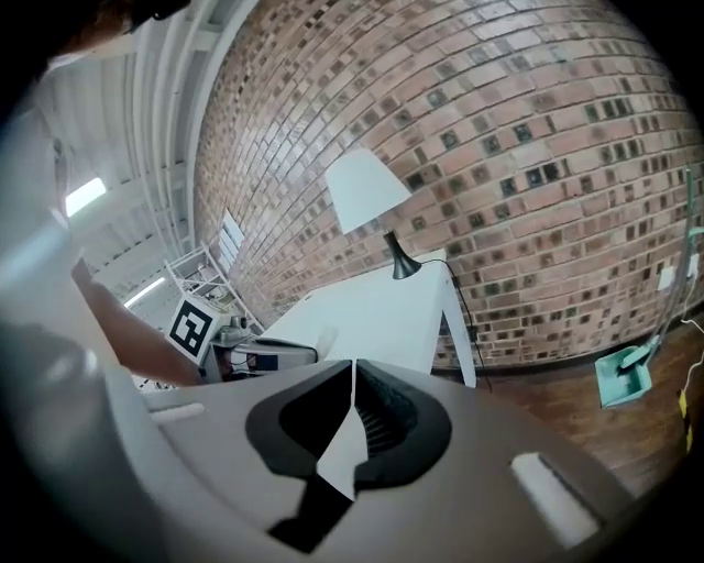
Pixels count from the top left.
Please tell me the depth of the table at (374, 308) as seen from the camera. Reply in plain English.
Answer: I'd estimate 42.3 centimeters.
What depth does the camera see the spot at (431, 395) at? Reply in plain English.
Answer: Somewhere near 6.0 centimeters.
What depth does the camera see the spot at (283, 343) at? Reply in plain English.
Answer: 22.7 centimeters.
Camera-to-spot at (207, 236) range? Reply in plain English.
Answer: Around 177.0 centimeters.
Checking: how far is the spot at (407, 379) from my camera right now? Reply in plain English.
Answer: The spot at (407, 379) sits about 7.6 centimeters away.
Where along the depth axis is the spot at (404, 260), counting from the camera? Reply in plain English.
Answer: About 48.2 centimeters from the camera.
